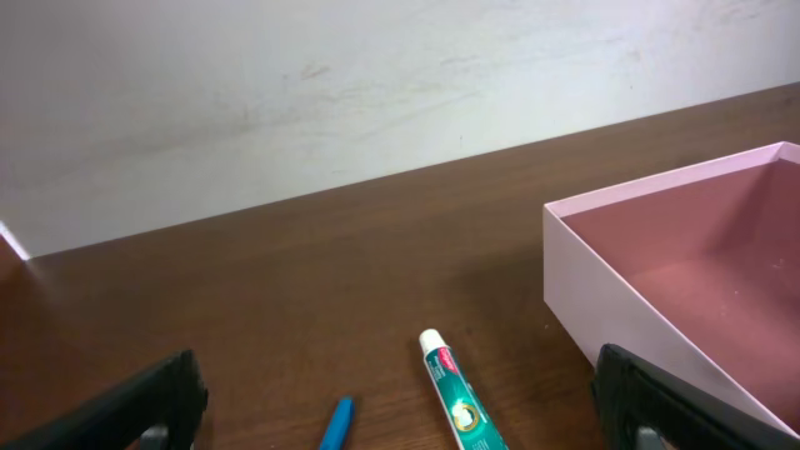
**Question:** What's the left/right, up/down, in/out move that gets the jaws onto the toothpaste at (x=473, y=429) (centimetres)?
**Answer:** 4.2 to the right, 13.7 down, 8.8 forward

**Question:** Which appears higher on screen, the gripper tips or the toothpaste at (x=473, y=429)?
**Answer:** the gripper tips

